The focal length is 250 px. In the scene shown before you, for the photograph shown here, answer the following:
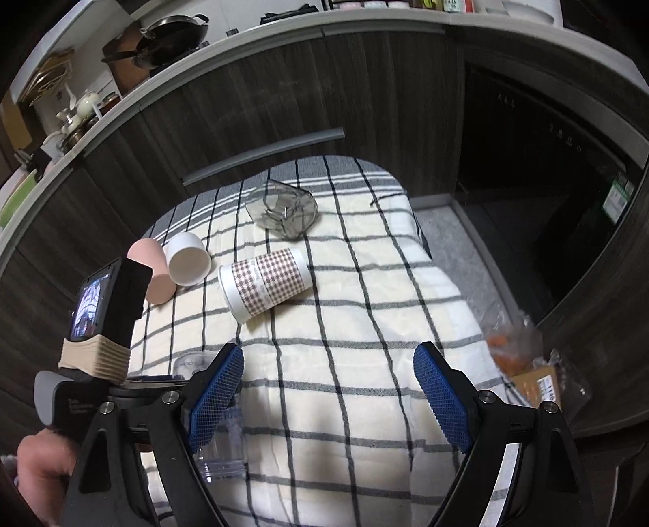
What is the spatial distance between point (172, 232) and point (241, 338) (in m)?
0.331

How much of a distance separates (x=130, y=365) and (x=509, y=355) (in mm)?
811

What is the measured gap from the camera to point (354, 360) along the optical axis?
23.8 centimetres

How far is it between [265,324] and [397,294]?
0.155 meters

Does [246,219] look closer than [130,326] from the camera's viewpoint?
No

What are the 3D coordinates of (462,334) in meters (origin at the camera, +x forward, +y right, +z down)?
(0.227, 0.139, 0.058)

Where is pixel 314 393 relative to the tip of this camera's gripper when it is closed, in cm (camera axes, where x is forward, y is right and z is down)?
(9.7, -1.5, 7.7)

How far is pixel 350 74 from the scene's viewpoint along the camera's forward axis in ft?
1.740

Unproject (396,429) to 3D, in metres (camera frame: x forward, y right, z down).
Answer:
(0.191, 0.061, 0.137)

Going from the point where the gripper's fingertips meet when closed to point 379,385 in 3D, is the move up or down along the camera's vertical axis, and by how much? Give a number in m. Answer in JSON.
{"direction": "down", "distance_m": 0.066}

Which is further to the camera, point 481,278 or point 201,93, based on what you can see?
point 481,278

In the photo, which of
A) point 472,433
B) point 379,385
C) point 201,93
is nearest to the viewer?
point 472,433

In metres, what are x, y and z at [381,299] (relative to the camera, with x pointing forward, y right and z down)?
(0.272, 0.058, 0.024)

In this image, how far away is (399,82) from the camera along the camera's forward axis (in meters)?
0.546

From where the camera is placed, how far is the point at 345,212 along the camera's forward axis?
0.366 metres

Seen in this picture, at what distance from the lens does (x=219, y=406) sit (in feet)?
0.268

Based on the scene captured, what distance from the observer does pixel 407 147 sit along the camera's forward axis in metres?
0.738

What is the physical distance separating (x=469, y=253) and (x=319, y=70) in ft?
2.609

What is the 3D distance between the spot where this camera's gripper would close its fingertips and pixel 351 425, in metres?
0.125

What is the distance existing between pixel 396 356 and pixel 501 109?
647 mm

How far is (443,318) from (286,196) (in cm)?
25.2

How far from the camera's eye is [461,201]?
84.3 cm

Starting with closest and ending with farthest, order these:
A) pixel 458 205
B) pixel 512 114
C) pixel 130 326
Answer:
pixel 130 326, pixel 512 114, pixel 458 205

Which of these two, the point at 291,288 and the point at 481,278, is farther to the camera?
the point at 481,278

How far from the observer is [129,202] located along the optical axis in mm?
739

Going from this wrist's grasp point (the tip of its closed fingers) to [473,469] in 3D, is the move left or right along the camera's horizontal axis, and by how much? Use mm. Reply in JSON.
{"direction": "right", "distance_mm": 34}

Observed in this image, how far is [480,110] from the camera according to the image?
49.2 cm
